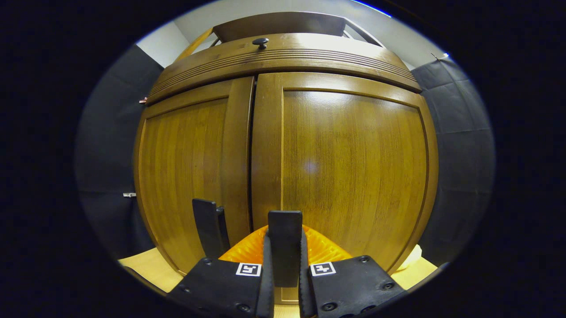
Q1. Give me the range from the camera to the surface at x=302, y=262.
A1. 68mm or so.

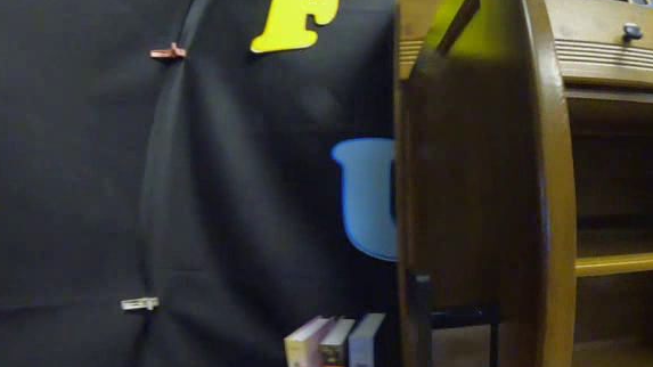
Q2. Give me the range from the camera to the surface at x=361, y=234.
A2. 890mm or so.

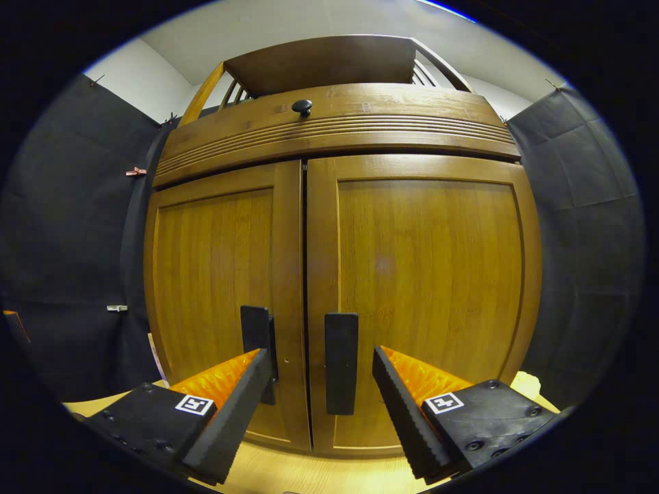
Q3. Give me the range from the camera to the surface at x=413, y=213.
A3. 205mm or so.

